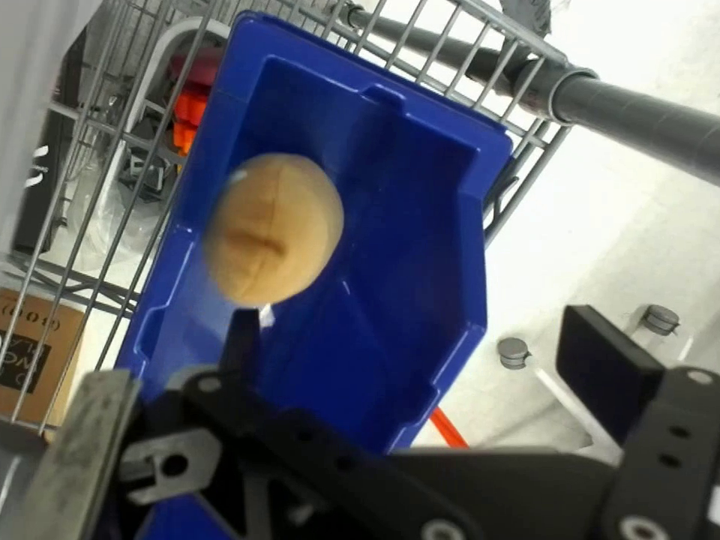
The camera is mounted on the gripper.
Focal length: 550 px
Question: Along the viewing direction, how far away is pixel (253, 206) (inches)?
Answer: 9.6 inches

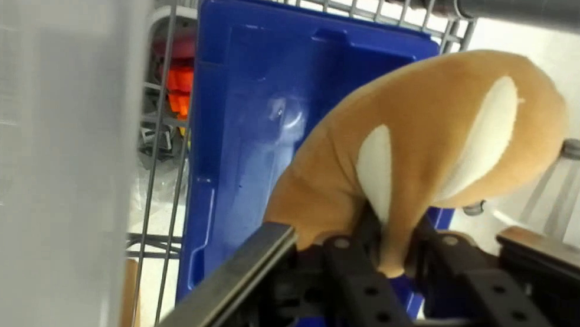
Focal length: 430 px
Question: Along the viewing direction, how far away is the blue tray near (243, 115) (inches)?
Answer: 9.6 inches

